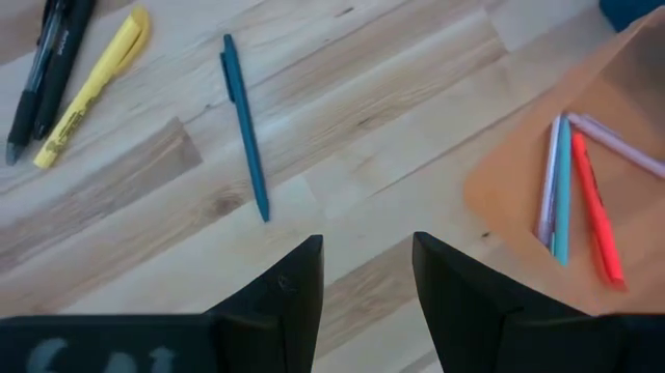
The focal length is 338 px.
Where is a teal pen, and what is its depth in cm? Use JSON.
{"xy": [245, 127], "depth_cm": 25.8}
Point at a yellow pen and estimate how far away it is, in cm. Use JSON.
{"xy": [91, 87], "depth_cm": 24.2}
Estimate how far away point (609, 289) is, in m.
0.287
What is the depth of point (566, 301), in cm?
28.3
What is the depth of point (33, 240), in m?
0.244
